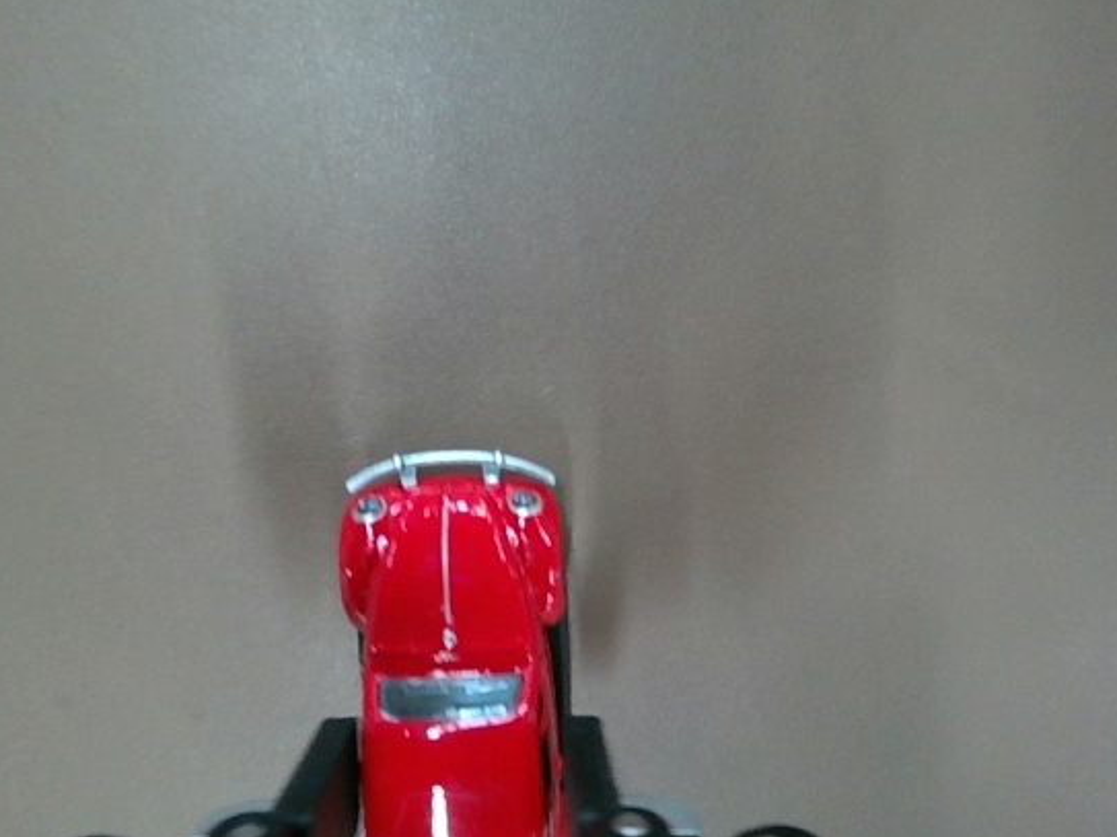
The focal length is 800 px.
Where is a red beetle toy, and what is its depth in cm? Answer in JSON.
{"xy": [453, 554], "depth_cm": 14.8}
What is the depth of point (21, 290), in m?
0.169
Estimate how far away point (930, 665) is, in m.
0.177
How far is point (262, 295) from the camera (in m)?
0.168
